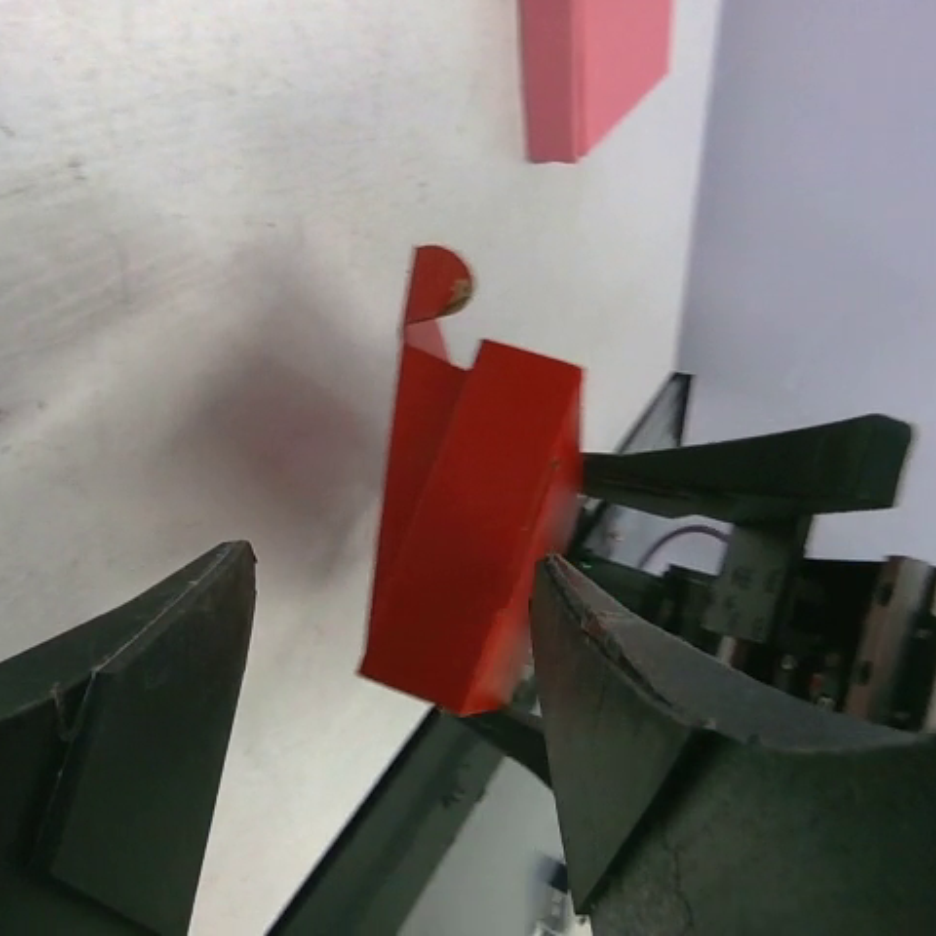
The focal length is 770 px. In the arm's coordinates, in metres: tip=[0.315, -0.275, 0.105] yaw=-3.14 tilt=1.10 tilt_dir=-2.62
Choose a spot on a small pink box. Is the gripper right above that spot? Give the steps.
Small pink box: pixel (595, 53)
Spot straight below the gripper: (87, 467)
Error right in the picture: about 0.250 m
Error up in the picture: about 0.110 m
Picture right, in the arm's axes = (cos(yaw), sin(yaw)) = (cos(-3.14), sin(-3.14)) = (-1.000, -0.002)
Picture up, in the arm's axes = (-sin(yaw), cos(yaw)) = (0.002, -1.000)
Move = error right * picture right + error up * picture up = 0.250 * (-1.000, -0.002) + 0.110 * (0.002, -1.000) = (-0.250, -0.111) m
Target = tip + move = (0.315, -0.275) + (-0.250, -0.111) = (0.065, -0.386) m
Distance to move = sqrt((-0.250)^2 + (-0.111)^2) = 0.274 m
Lined up (within 0.02 m)? 0.274 >= 0.02, so no
